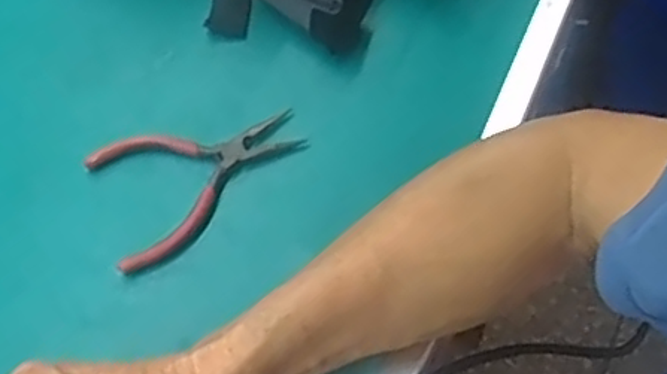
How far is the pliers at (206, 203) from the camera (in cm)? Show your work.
Edges: (93, 171), (284, 111)
Actual span parallel to the image plane ≈ 11.8 cm
Span in pixels = sqrt((284 - 93)^2 + (171 - 111)^2) = 200 px
Focal length ≈ 840 px
Distance = focal length * actual span / span in pixels = 840 * 11.8 / 200 = 49.6 cm
